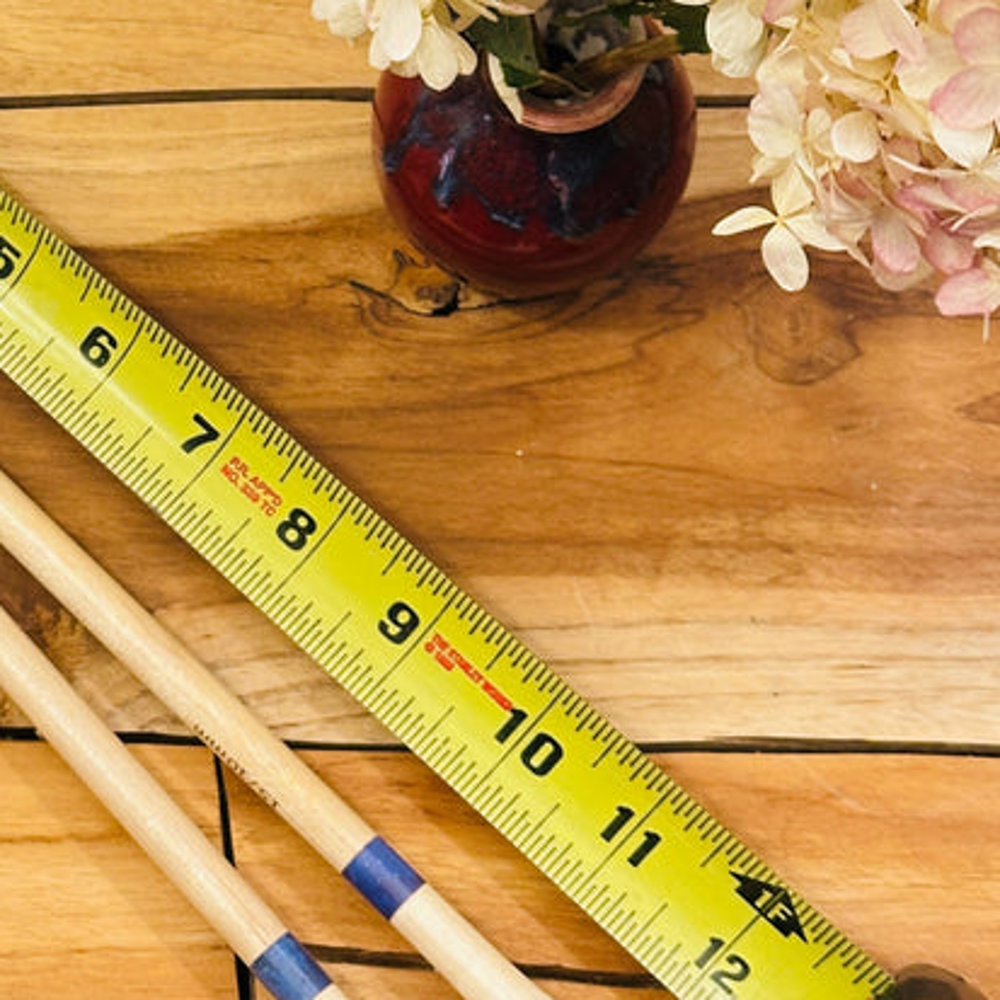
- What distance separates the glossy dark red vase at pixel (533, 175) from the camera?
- 19.2 inches
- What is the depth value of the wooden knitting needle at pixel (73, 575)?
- 20.2 inches
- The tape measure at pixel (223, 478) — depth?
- 20.4 inches
